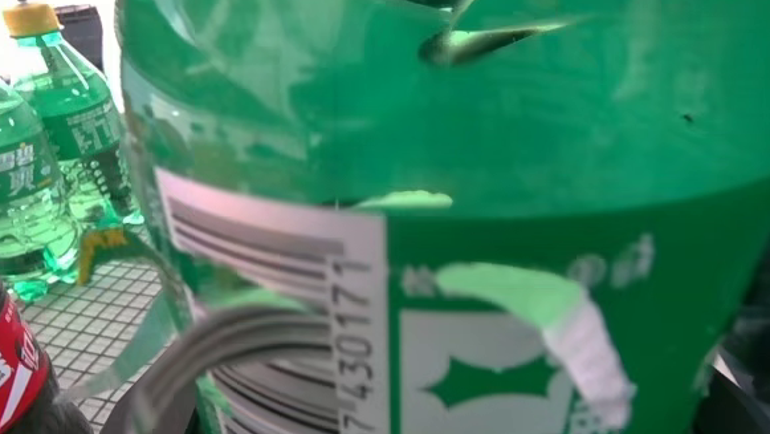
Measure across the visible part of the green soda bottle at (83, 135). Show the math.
Real size ≈ 14.7 cm
Opposite edges: (23, 4), (123, 220)
Size in the image = √((123 − 23)² + (220 − 4)²) = 238 px
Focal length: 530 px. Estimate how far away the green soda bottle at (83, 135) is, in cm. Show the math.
Distance = focal length × real size / size in the image = 530 × 14.7 / 238 = 32.7 cm
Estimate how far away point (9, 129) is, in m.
0.281
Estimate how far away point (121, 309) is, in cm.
32.7
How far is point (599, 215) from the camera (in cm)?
4.4
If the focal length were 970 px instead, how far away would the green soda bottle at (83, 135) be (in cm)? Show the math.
Distance = focal length × real size / size in the image = 970 × 14.7 / 238 = 59.9 cm
